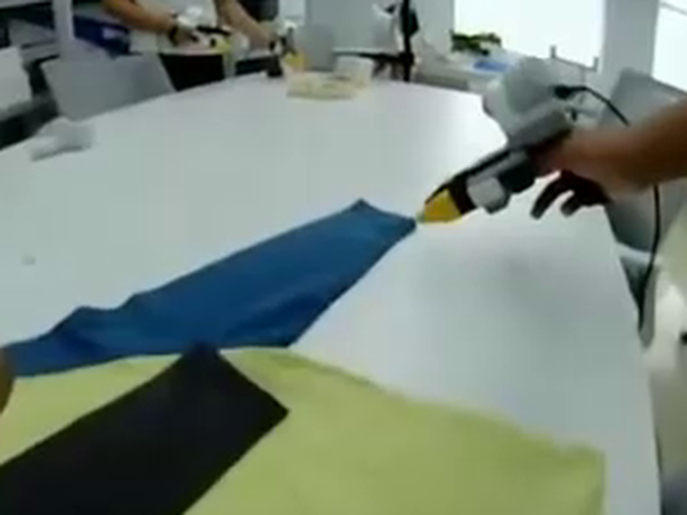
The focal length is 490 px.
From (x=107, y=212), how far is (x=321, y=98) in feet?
2.92

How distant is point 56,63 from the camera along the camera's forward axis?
1.73 metres

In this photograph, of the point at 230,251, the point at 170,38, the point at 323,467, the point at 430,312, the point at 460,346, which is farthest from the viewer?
the point at 170,38

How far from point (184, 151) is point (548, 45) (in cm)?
517.3

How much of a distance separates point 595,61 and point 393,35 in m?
3.55

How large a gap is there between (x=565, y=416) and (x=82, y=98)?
1444 mm

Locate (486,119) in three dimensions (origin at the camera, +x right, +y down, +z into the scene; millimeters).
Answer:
(404, -388, 1297)

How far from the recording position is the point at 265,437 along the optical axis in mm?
271

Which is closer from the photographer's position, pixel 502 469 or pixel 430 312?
pixel 502 469

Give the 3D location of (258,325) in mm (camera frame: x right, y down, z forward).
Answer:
(-64, 52, 368)

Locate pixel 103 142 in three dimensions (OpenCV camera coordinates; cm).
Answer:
(-46.0, -24.7, 88.6)

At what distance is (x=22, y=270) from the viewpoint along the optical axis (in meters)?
0.43

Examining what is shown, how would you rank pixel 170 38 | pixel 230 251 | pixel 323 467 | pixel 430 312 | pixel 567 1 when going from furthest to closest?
pixel 567 1, pixel 170 38, pixel 230 251, pixel 430 312, pixel 323 467

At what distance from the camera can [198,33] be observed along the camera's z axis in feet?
4.57

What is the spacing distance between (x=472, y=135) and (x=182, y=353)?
91.1cm

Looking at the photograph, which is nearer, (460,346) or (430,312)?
(460,346)

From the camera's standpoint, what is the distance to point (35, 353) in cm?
30.9

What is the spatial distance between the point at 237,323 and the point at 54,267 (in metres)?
0.22

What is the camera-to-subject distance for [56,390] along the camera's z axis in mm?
280

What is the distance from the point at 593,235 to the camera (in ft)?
2.06

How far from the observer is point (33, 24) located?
2.35 meters

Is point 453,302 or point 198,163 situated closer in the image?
point 453,302

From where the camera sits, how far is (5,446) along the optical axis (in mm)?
230
